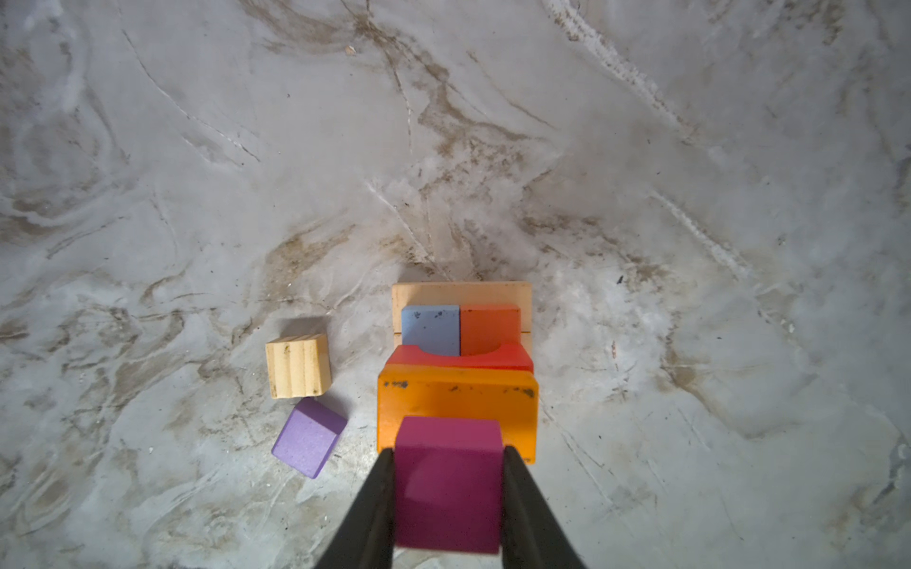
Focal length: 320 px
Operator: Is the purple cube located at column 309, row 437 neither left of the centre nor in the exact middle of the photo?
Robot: no
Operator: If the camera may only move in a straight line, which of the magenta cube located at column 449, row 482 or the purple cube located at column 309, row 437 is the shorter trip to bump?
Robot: the magenta cube
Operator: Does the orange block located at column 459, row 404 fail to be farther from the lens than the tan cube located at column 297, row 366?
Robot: yes
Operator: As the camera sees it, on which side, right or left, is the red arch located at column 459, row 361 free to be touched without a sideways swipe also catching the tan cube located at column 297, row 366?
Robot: right
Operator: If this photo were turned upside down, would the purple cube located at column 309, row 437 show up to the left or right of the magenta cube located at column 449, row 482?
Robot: right
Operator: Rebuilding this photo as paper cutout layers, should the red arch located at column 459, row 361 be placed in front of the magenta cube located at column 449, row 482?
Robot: no
